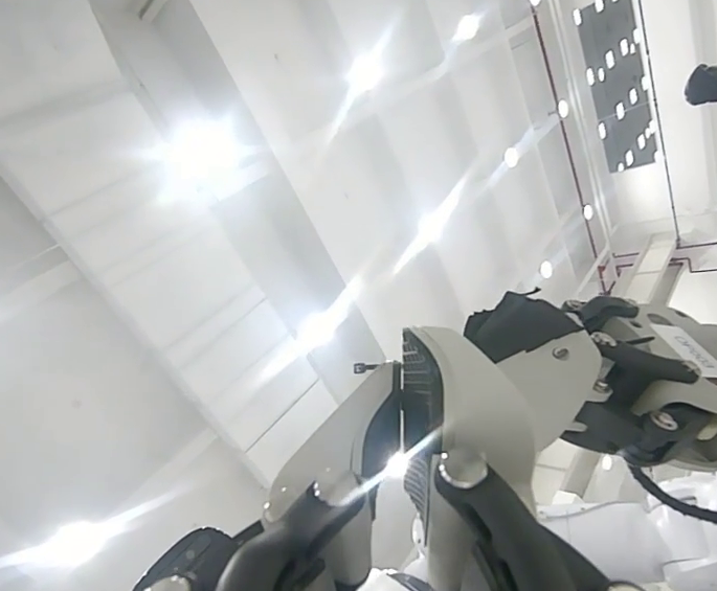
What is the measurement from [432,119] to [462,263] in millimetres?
1716

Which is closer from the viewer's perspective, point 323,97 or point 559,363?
point 559,363

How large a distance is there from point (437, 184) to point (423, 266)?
3.249 feet

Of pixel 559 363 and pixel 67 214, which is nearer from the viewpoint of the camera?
pixel 559 363

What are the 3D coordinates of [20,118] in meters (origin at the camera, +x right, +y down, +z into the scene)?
(-2.310, -1.175, 3.648)

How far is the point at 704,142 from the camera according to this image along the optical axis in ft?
19.569

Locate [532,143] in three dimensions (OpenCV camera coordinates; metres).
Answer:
(2.429, -2.044, 6.562)

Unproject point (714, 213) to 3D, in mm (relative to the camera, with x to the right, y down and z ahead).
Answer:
(4934, -1101, 6222)

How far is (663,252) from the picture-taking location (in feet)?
22.251

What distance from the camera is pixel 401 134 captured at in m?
5.483

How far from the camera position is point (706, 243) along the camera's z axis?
20.896ft

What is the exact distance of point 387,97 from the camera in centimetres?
538.5

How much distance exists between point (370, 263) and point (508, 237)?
223.8 centimetres

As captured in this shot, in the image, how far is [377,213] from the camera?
17.446ft

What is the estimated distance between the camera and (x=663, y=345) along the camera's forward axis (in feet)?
0.602

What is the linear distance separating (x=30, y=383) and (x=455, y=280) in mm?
4356

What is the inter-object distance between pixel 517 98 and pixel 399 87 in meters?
1.967

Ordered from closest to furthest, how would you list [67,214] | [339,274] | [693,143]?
[67,214] → [339,274] → [693,143]

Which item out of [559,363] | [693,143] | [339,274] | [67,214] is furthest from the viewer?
[693,143]

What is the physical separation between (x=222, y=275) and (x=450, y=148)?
325.4 centimetres

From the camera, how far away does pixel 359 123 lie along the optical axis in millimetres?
5251

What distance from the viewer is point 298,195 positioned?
481.6 centimetres
